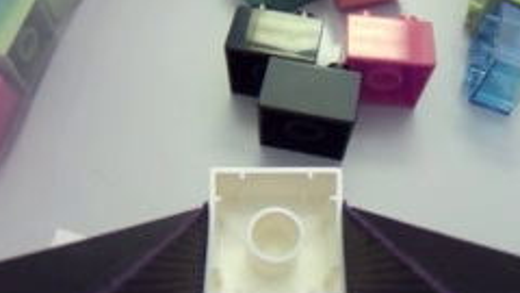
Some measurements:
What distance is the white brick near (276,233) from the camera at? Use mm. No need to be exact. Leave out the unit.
114

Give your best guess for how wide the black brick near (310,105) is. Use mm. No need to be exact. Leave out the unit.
30

